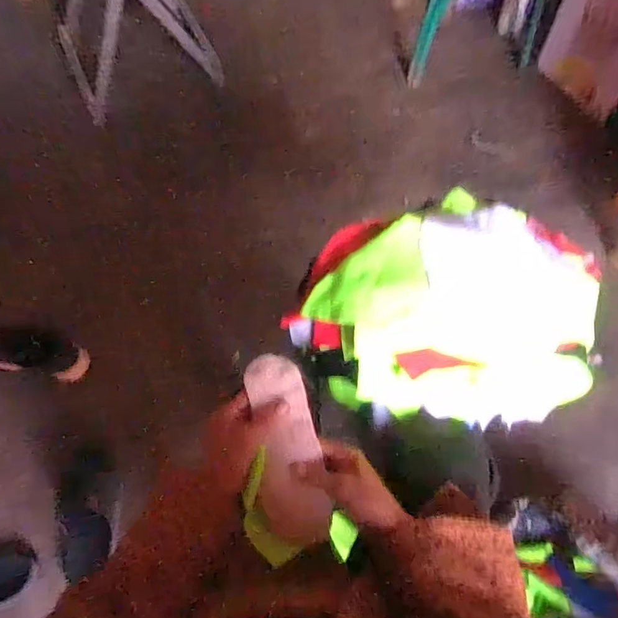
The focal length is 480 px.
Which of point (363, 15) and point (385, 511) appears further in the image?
point (363, 15)

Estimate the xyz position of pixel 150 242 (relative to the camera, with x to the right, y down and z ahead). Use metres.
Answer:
(-0.491, -0.196, 1.473)

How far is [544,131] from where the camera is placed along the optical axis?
135.6 cm

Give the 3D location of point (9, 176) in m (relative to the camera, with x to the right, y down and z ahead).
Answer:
(-0.765, -0.330, 1.227)

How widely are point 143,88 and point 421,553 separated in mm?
1413

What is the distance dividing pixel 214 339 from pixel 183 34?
85.8cm

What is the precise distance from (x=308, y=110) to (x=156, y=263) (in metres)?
0.677

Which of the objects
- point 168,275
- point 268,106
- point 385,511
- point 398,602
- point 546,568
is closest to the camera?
point 398,602

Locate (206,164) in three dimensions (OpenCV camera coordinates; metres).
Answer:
(-0.333, -0.449, 1.587)

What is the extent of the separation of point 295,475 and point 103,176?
1.242m

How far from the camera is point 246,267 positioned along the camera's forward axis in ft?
4.985

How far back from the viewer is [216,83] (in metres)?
1.530

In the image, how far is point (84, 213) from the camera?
1.399 m

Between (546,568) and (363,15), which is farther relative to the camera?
(363,15)

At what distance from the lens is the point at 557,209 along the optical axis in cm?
129.9

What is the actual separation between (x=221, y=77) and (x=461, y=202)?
117.1 centimetres

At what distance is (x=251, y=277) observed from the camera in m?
1.528

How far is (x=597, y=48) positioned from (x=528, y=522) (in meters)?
1.232

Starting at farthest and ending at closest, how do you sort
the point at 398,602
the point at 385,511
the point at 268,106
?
the point at 268,106, the point at 385,511, the point at 398,602

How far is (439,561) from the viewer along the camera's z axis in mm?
416

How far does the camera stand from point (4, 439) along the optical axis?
3.092 ft

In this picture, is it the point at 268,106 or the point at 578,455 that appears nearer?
the point at 578,455

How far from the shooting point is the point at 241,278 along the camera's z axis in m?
1.527
